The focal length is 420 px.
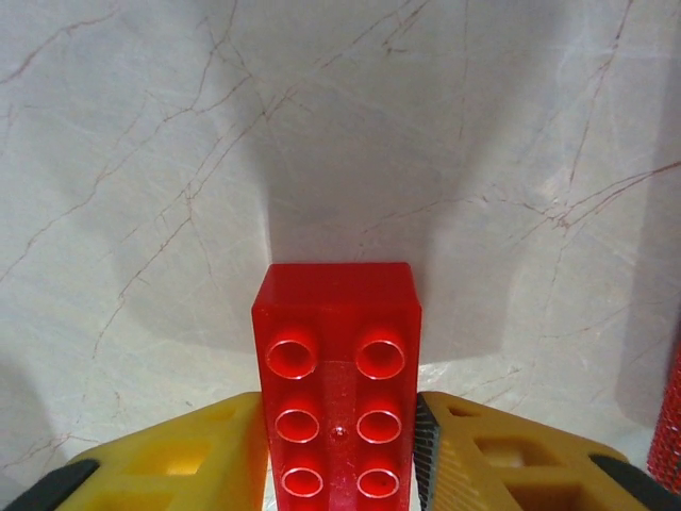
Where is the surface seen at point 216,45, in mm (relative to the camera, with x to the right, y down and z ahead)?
(-23, -40, 79)

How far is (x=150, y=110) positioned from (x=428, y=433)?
3.32 inches

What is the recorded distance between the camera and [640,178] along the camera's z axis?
0.085 meters

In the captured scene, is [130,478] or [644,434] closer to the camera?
[130,478]

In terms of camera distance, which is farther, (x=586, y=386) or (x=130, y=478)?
(x=586, y=386)

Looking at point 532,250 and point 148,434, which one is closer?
point 148,434

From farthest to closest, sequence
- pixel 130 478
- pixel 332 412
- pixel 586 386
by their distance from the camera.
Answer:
pixel 586 386 → pixel 332 412 → pixel 130 478

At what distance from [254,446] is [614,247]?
3.36 inches

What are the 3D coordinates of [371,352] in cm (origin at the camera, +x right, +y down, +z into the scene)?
(0.7, 1.8, 7.9)

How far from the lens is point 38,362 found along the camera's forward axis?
11.1cm

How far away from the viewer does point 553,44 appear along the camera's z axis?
0.250ft

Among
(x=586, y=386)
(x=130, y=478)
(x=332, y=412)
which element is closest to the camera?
(x=130, y=478)

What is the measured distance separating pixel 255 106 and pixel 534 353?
86 millimetres

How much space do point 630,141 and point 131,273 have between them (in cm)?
11.1

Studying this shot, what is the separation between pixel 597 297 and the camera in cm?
9.5

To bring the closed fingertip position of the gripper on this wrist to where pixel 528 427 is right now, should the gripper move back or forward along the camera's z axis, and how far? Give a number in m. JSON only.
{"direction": "back", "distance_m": 0.022}

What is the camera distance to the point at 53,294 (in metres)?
0.102

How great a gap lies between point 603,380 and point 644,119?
6.2 centimetres

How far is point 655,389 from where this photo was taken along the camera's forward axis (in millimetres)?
104

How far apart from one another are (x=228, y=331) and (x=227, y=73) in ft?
0.194

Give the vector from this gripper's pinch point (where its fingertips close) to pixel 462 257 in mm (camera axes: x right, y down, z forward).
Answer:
(27, -35, 0)

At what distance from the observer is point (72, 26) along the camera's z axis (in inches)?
3.12

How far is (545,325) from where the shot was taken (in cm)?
9.8

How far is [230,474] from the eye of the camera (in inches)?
2.42

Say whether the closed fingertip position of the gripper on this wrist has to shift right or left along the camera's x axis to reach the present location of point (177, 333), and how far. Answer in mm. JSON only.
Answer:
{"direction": "left", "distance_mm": 41}

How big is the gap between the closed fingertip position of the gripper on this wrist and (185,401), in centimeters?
4.7

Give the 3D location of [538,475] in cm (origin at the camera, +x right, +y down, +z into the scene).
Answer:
(2.8, 3.1, 5.8)
